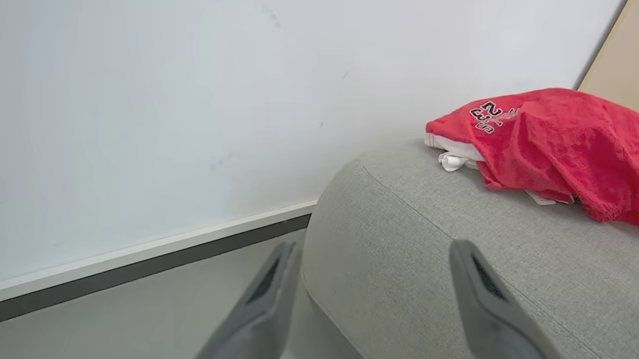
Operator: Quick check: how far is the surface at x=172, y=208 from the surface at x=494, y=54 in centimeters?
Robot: 86 centimeters.
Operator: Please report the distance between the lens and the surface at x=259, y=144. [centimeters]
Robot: 68 centimeters.
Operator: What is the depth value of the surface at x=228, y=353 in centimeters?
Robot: 7 centimeters.
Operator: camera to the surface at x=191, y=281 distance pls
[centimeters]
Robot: 68 centimeters.
